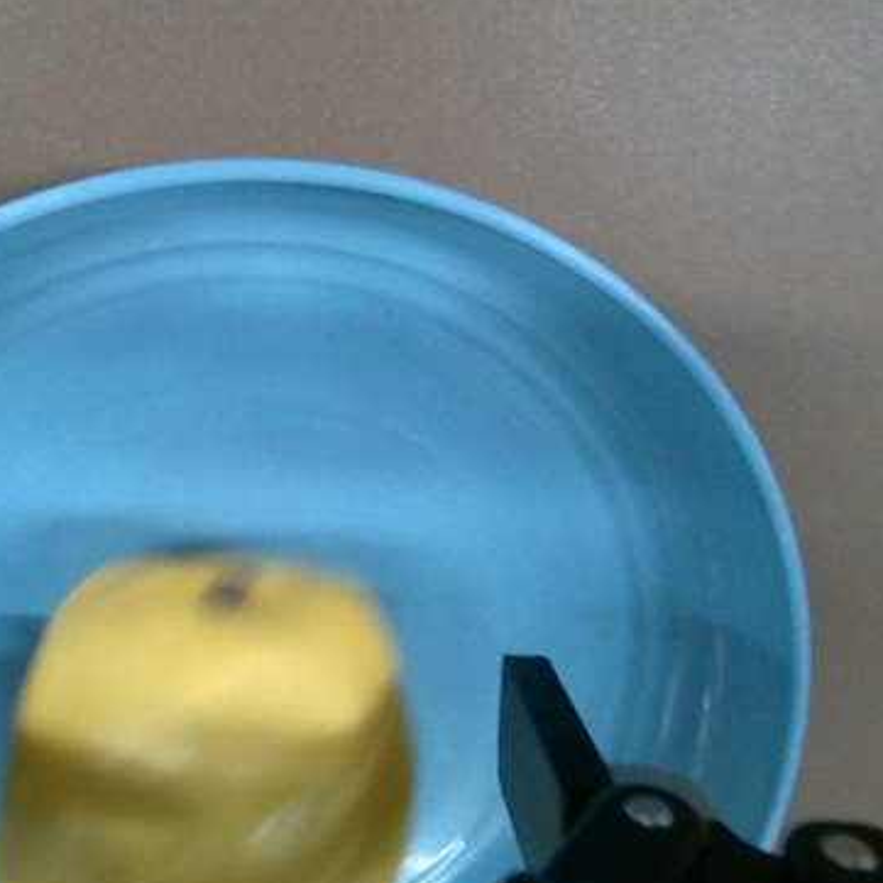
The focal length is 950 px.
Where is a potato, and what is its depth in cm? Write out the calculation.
Position in the image: (206, 737)
Endpoints: (13, 736), (409, 736)
Apparent size = 409 - 13 = 396 px
Actual size ≈ 6.3 cm
Distance from the camera = focal length * actual size / apparent size = 950 * 6.3 / 396 = 15.1 cm
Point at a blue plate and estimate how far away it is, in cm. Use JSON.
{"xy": [253, 333], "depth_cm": 15.5}
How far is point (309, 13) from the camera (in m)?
0.15
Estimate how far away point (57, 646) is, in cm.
14.7
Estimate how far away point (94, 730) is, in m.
0.14
